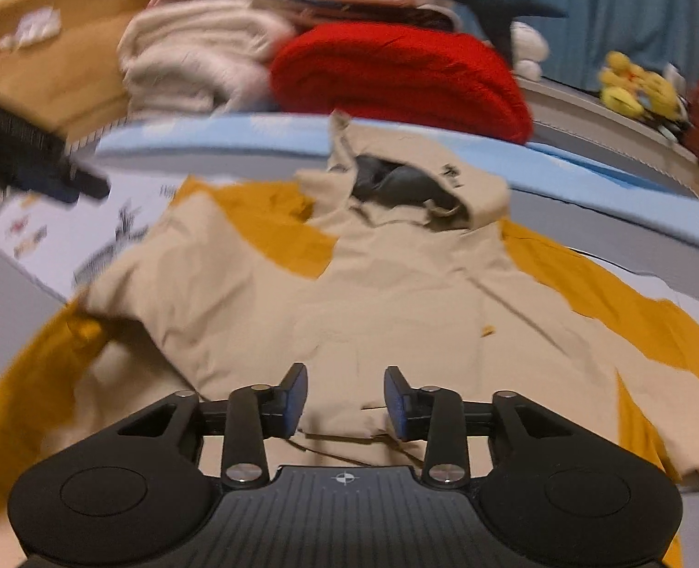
Work out how far the surface at (x=535, y=416) is from the camera's viewpoint. A rough figure will do. -> 3 in
From the camera, how far is the surface at (x=588, y=114)? A rough figure will do. -> 33 in
What's the distance to the surface at (x=317, y=48) from the camera position? A rough figure will do. -> 23 in
How far would I have to move to get from the surface at (x=535, y=416) to the surface at (x=295, y=237) in a straight line? A rough figure will do. -> 12 in
Which of the surface at (x=534, y=297) and the surface at (x=90, y=506) is at the greater distance from the camera? -> The surface at (x=534, y=297)
In this picture, how far from the camera is the surface at (x=479, y=48)? A rough figure will do. -> 23 in
What's the z-distance of the surface at (x=295, y=237) from the camera? A rough figure will do. -> 14 in
Distance of the surface at (x=588, y=114) relative to the surface at (x=90, y=506)? A rough figure will do. -> 51 in
